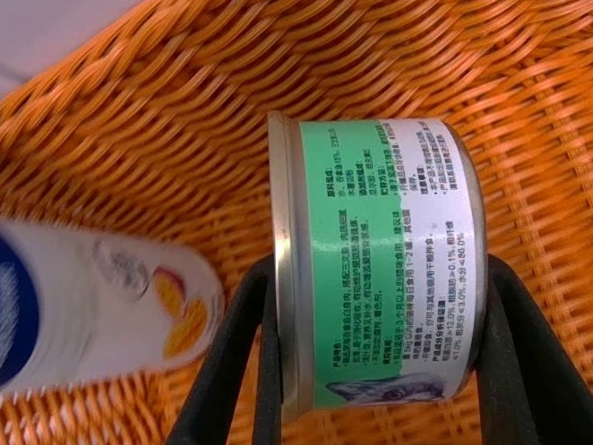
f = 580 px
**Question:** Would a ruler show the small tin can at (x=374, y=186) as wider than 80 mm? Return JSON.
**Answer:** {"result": false}

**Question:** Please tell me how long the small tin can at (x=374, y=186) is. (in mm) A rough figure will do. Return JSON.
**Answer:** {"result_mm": 52}

